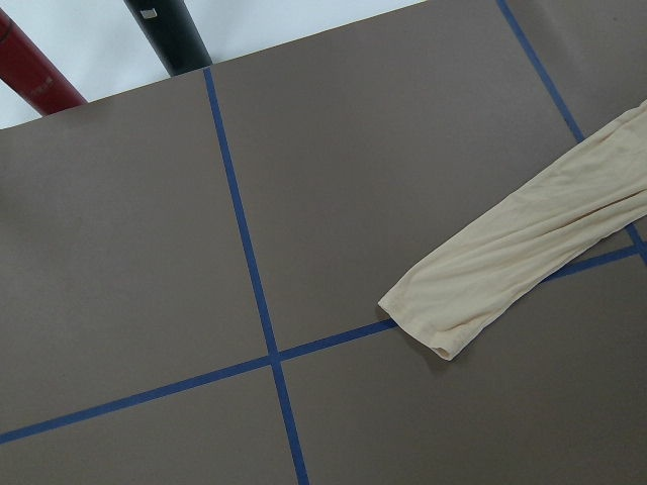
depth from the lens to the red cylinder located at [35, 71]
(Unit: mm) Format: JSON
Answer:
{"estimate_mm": 600}
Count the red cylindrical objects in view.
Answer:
There is one red cylindrical object.
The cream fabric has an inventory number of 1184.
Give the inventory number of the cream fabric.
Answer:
The inventory number of the cream fabric is 1184.
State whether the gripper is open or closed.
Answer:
Can't tell; no gripper jaws are clearly visible.
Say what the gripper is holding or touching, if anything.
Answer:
No gripper can be clearly seen holding or touching anything.
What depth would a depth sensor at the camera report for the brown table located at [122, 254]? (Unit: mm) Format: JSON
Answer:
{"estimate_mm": 537}
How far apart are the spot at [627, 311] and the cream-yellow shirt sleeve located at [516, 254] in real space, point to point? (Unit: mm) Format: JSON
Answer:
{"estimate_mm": 116}
